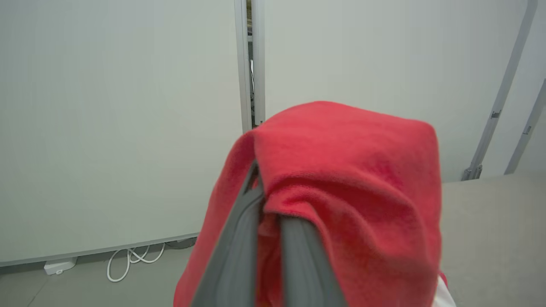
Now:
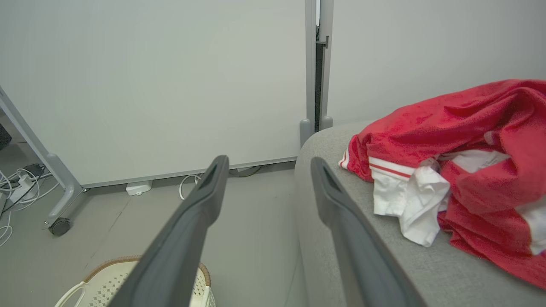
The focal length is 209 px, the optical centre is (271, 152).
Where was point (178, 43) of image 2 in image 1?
[114, 125]
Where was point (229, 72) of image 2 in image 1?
[167, 151]
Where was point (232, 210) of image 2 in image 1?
[165, 291]
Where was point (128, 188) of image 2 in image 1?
[46, 266]
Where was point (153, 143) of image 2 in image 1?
[79, 219]
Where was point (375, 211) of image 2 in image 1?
out of view
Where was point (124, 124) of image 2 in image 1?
[47, 199]
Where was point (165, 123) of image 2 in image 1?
[95, 199]
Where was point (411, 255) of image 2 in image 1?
out of view
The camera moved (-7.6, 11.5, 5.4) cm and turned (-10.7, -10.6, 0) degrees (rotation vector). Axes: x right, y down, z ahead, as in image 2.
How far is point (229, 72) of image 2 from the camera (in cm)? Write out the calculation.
Match in image 1: (167, 151)
Lens distortion: small
Corrected for the turn = (167, 151) rotated by (10.7, 10.6, 0) degrees = (210, 113)
Disparity in y = 113 - 72 = 41 px
Pixels from centre = 113 - 152 = -39 px
Depth = (focal length * move down - pixels from centre * move ahead) / disparity = (209 * 11.5 - (-39) * 5.4) / 41 = (2403.5 - (-210.6)) / 41 = 2614.1 / 41 = 63.8 cm
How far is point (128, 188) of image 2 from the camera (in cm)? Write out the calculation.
Match in image 1: (46, 266)
Lens distortion: too large to triangulate
Depth by eye ~ 86.2 cm
